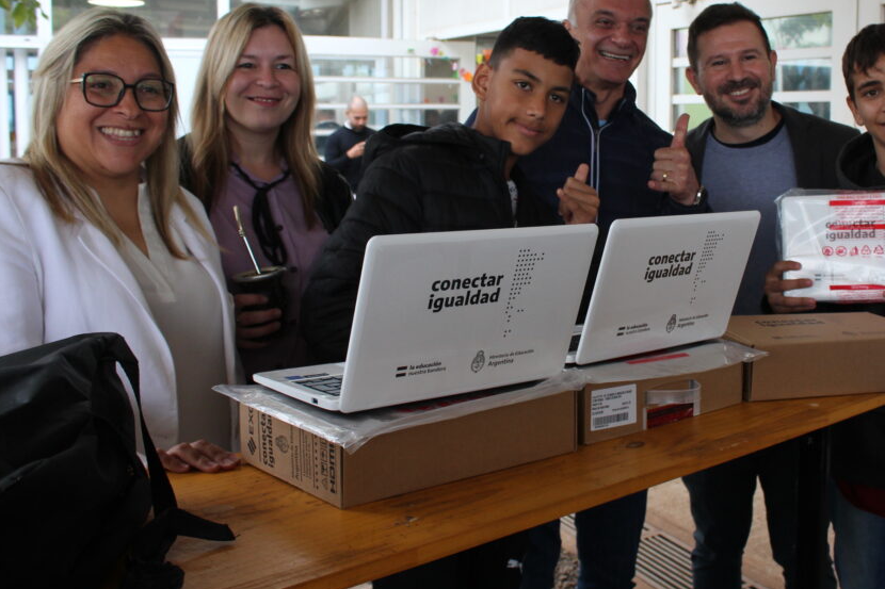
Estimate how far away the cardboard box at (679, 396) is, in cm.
160.0
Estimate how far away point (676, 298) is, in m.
1.600
